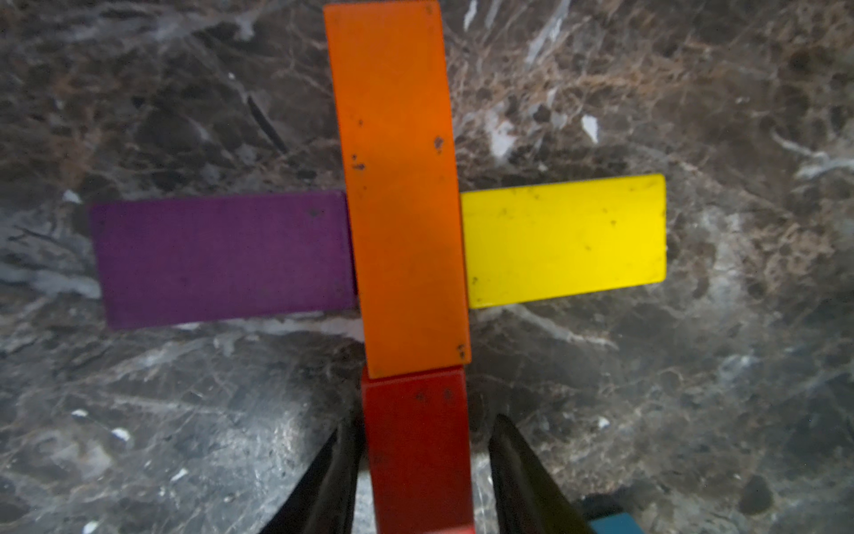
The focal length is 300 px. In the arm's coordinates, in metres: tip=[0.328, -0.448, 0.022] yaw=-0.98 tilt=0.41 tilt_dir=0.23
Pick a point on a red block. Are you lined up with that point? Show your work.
Red block: pixel (416, 461)
Going straight down, the gripper lands at: (419, 428)
Offset right in the picture: about -0.003 m
Offset up in the picture: about -0.001 m
Picture right, in the arm's axes = (cos(yaw), sin(yaw)) = (cos(-0.98), sin(-0.98)) = (0.557, -0.830)
Picture up, in the arm's axes = (-sin(yaw), cos(yaw)) = (0.830, 0.557)
Move = offset right * picture right + offset up * picture up = -0.003 * (0.557, -0.830) + (-0.001) * (0.830, 0.557) = (-0.003, 0.002) m
New position = tip + move = (0.328, -0.448) + (-0.003, 0.002) = (0.325, -0.446) m
Length of the move = sqrt((-0.003)^2 + 0.002^2) = 0.004 m
Lined up (within 0.02 m)? 0.004 < 0.02, so yes
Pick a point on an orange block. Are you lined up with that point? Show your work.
Orange block: pixel (396, 185)
Going straight down, the gripper lands at: (419, 428)
Offset right in the picture: about -0.008 m
Offset up in the picture: about 0.069 m
Picture right, in the arm's axes = (cos(yaw), sin(yaw)) = (cos(-0.98), sin(-0.98)) = (0.557, -0.830)
Picture up, in the arm's axes = (-sin(yaw), cos(yaw)) = (0.830, 0.557)
Move = offset right * picture right + offset up * picture up = -0.008 * (0.557, -0.830) + 0.069 * (0.830, 0.557) = (0.053, 0.045) m
New position = tip + move = (0.328, -0.448) + (0.053, 0.045) = (0.381, -0.403) m
Length of the move = sqrt(0.053^2 + 0.045^2) = 0.070 m
Lined up (within 0.02 m)? 0.070 >= 0.02, so no
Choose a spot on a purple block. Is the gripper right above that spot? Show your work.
Purple block: pixel (221, 259)
Going straight down, the gripper lands at: (419, 428)
Offset right in the picture: about -0.051 m
Offset up in the picture: about 0.053 m
Picture right, in the arm's axes = (cos(yaw), sin(yaw)) = (cos(-0.98), sin(-0.98)) = (0.557, -0.830)
Picture up, in the arm's axes = (-sin(yaw), cos(yaw)) = (0.830, 0.557)
Move = offset right * picture right + offset up * picture up = -0.051 * (0.557, -0.830) + 0.053 * (0.830, 0.557) = (0.016, 0.072) m
New position = tip + move = (0.328, -0.448) + (0.016, 0.072) = (0.344, -0.376) m
Length of the move = sqrt(0.016^2 + 0.072^2) = 0.074 m
Lined up (within 0.02 m)? 0.074 >= 0.02, so no
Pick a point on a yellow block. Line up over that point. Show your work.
Yellow block: pixel (563, 241)
Going straight down, the gripper lands at: (419, 428)
Offset right in the picture: about 0.039 m
Offset up in the picture: about 0.056 m
Picture right, in the arm's axes = (cos(yaw), sin(yaw)) = (cos(-0.98), sin(-0.98)) = (0.557, -0.830)
Picture up, in the arm's axes = (-sin(yaw), cos(yaw)) = (0.830, 0.557)
Move = offset right * picture right + offset up * picture up = 0.039 * (0.557, -0.830) + 0.056 * (0.830, 0.557) = (0.068, -0.001) m
New position = tip + move = (0.328, -0.448) + (0.068, -0.001) = (0.396, -0.449) m
Length of the move = sqrt(0.068^2 + (-0.001)^2) = 0.068 m
Lined up before moving (within 0.02 m)? 0.068 >= 0.02, so no
